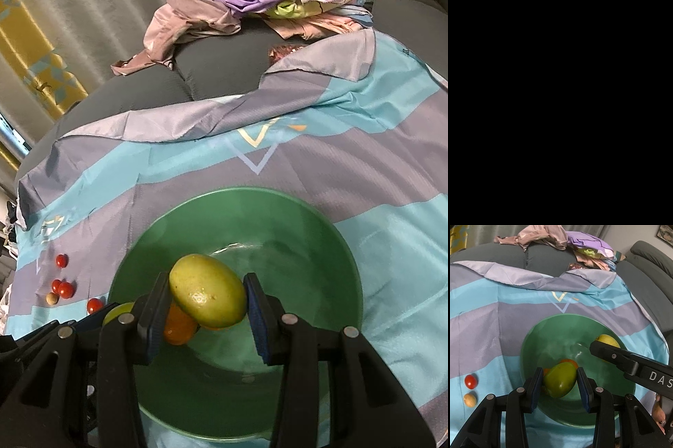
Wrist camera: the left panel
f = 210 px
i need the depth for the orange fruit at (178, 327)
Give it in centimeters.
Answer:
The z-distance from the camera to the orange fruit at (178, 327) is 17.4 cm.
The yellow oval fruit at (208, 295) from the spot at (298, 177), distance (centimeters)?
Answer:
The real-world distance between the yellow oval fruit at (208, 295) and the spot at (298, 177) is approximately 22.7 cm.
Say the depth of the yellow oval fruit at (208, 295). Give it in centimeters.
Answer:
The distance from the camera to the yellow oval fruit at (208, 295) is 9.5 cm.
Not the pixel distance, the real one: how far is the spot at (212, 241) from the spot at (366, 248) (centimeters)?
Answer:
Measured point to point, the spot at (212, 241) and the spot at (366, 248) are 17.1 cm apart.
